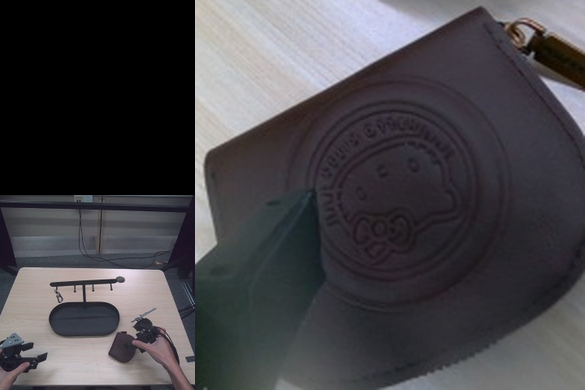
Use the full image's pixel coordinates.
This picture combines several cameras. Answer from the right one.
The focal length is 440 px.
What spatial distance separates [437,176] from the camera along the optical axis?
116 millimetres

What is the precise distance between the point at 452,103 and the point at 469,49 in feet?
0.053

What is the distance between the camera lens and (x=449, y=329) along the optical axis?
11.2 cm

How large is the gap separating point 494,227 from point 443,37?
0.055 m

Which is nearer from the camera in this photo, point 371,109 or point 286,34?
point 371,109

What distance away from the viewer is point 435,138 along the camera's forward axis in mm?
117

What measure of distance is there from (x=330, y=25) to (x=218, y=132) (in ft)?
0.191

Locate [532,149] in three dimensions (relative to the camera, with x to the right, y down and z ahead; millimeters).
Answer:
(37, -12, 110)

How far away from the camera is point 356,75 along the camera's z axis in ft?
0.422

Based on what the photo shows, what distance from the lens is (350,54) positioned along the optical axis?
0.514 feet

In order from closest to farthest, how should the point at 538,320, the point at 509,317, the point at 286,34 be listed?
the point at 509,317 < the point at 538,320 < the point at 286,34

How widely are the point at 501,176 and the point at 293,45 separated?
97 millimetres

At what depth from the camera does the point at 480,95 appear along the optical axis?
4.54 inches

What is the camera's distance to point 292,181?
128 millimetres

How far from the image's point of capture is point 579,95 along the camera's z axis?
0.131 meters

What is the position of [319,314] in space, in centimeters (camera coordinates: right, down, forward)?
(-1.9, 3.2, 12.1)

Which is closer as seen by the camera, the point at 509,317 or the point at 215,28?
the point at 509,317
